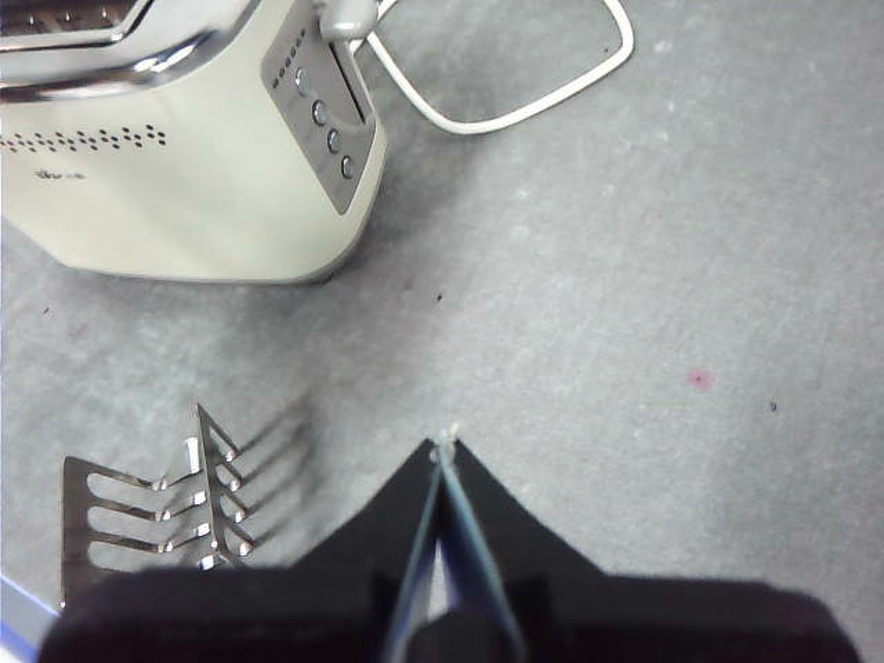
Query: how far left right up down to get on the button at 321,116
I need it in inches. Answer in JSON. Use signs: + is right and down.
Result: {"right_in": -2.9, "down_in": -2.2}
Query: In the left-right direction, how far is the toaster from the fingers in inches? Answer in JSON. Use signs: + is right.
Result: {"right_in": -5.0}
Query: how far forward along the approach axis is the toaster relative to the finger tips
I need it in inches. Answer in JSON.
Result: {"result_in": 7.9}
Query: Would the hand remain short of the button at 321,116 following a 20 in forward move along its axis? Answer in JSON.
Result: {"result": false}
